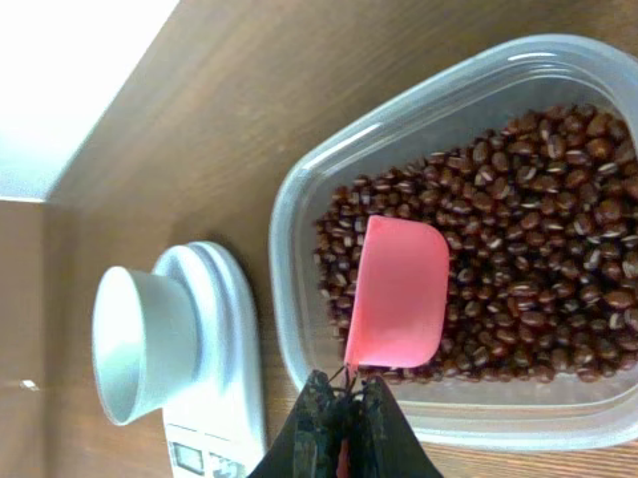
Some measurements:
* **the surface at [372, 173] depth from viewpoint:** 18.9 centimetres
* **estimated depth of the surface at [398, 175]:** 18.5 centimetres
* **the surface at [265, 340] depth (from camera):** 34.3 centimetres
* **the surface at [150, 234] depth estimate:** 53.8 centimetres
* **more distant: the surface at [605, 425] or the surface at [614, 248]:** the surface at [614, 248]
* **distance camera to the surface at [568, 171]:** 13.6 centimetres
